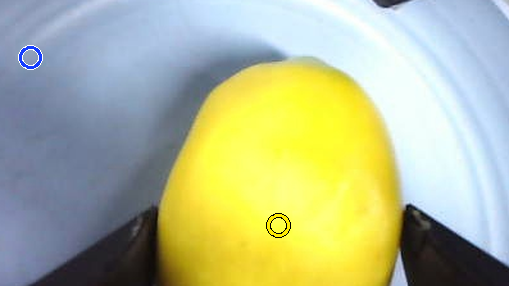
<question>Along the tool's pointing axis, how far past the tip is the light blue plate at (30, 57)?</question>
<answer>58 millimeters.</answer>
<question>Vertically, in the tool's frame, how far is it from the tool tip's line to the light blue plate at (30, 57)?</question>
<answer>Shift 24 millimeters up to line up.</answer>
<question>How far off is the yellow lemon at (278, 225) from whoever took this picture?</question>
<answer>About 100 millimeters.</answer>
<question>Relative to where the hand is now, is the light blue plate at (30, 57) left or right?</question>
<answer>Left, as far as I can tell.</answer>
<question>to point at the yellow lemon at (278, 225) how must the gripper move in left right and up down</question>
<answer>Move 0 millimeters left and 18 millimeters up to align with the yellow lemon at (278, 225).</answer>
